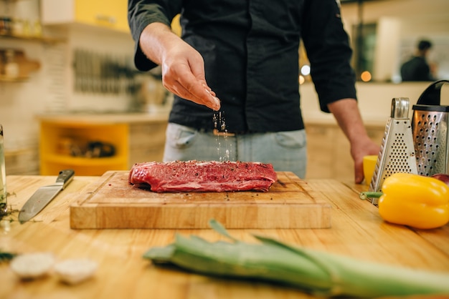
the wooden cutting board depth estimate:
99.5 cm
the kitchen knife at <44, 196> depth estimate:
111.2 cm
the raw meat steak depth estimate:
111.0 cm
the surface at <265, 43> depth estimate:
139.8 cm
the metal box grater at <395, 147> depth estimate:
111.9 cm
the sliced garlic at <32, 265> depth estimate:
82.4 cm
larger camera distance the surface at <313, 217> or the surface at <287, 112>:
The surface at <287, 112>
